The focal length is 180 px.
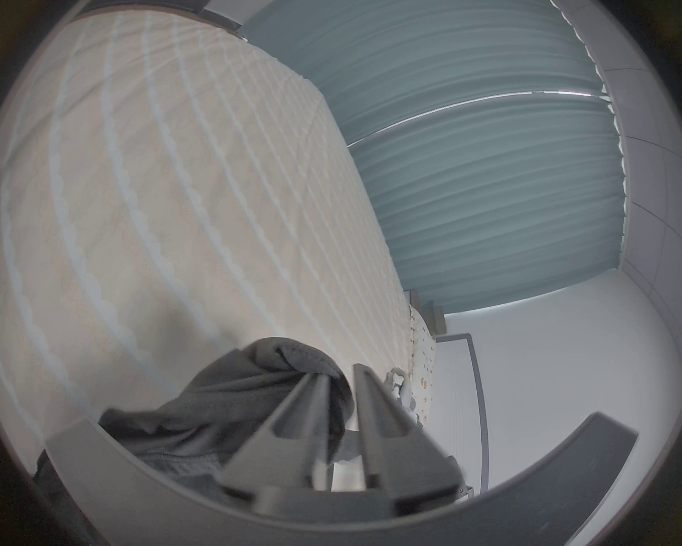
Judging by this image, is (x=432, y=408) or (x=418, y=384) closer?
(x=418, y=384)

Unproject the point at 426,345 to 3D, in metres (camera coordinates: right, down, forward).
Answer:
(0.599, 0.507, 1.163)

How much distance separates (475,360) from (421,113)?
1.778 meters

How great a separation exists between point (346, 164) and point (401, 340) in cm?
92.7

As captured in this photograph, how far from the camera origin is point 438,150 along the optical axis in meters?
1.009

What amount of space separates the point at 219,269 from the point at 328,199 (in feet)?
1.329

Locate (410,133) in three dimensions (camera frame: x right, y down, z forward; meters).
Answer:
(0.472, -0.937, 1.006)

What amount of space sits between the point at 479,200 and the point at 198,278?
1564 mm

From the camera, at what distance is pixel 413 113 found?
0.922 m

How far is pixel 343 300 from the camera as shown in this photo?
0.476 metres

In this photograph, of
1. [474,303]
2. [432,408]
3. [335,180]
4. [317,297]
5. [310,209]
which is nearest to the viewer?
[317,297]

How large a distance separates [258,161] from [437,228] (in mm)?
1346

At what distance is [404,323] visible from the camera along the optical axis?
41.27 inches

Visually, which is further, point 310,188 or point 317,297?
point 310,188

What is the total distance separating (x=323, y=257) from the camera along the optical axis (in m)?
0.435

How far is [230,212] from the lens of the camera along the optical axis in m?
0.235

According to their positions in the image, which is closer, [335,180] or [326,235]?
[326,235]

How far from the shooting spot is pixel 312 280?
1.239 ft

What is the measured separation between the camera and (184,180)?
17.4 centimetres

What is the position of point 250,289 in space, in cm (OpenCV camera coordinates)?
(-12.6, 2.4, 24.2)

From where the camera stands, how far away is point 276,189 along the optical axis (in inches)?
13.13

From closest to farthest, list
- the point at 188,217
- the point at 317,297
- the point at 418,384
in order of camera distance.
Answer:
1. the point at 188,217
2. the point at 317,297
3. the point at 418,384

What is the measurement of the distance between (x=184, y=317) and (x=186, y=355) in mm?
40
